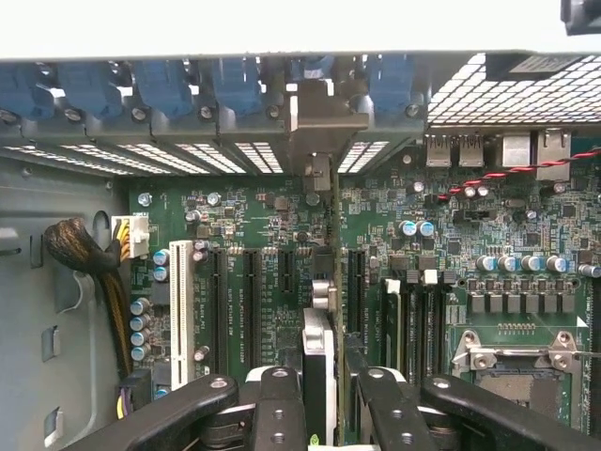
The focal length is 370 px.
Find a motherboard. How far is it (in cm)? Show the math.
Position in the image: (486, 258)
Edges: (141, 259), (591, 296)
Span in the image = √((591 - 141)² + (296 - 259)²) = 452 px
Physical span ≈ 26.9 cm
Depth = focal length · physical span / span in the image = 370 · 26.9 / 452 = 22.0 cm
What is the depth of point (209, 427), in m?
0.093
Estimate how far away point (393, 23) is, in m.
0.068
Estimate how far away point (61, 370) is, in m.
0.173
